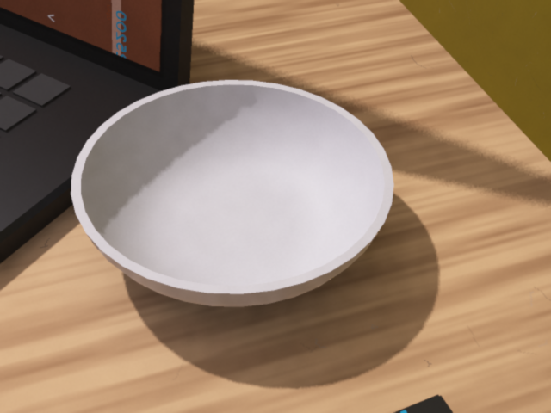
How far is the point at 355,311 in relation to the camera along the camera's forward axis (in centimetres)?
25.1

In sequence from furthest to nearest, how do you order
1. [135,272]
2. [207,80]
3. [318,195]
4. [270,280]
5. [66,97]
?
[207,80] > [66,97] > [318,195] > [270,280] > [135,272]

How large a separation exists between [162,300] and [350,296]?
62 mm

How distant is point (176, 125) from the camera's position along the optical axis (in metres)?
0.290

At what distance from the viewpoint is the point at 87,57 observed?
32.8 cm

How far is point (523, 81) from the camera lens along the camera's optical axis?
1.029ft

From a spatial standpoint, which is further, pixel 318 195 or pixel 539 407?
pixel 318 195

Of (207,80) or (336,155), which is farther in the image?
(207,80)

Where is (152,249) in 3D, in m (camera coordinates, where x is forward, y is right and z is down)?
(0.261, -0.041, 0.014)

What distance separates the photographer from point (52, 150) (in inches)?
11.25

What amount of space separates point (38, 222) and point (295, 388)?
0.350ft

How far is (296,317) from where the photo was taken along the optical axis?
24.8 cm

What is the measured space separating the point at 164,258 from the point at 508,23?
170mm

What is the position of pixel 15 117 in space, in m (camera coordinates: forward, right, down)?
(0.298, -0.100, -0.034)

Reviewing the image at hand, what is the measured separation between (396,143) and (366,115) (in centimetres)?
2.1

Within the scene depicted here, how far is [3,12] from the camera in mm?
344

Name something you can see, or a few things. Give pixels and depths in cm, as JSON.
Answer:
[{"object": "bowl", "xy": [232, 191], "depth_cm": 28.4}]

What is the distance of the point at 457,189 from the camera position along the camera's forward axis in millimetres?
295
